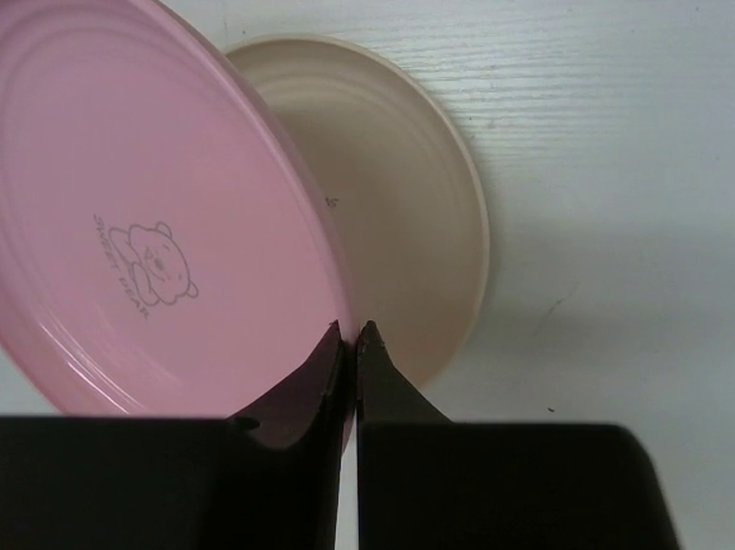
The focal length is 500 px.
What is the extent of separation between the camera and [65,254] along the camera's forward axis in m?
0.208

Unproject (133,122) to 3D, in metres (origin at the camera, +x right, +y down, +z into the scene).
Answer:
(-0.076, -0.049, 0.161)

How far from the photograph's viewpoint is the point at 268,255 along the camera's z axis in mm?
161

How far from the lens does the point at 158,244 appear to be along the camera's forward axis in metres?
0.183

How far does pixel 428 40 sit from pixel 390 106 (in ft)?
0.115

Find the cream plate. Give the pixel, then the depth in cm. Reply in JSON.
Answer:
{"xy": [414, 183], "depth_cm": 25.0}

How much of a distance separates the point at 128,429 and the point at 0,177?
0.218 m

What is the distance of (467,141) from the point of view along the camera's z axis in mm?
240

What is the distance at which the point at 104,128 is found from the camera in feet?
0.550

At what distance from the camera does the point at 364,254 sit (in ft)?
0.860

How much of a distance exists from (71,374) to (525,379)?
220 mm

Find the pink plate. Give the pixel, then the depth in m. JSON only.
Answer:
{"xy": [125, 221], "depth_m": 0.185}

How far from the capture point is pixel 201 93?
0.470 ft

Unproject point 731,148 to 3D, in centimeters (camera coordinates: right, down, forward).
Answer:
(15.6, -5.4, 20.7)

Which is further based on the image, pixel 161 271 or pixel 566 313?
pixel 566 313

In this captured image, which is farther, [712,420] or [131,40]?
[712,420]

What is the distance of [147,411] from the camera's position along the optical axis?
22.0 centimetres

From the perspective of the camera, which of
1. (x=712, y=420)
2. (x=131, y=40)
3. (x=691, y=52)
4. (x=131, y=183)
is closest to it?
(x=131, y=40)

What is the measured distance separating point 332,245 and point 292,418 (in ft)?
0.219
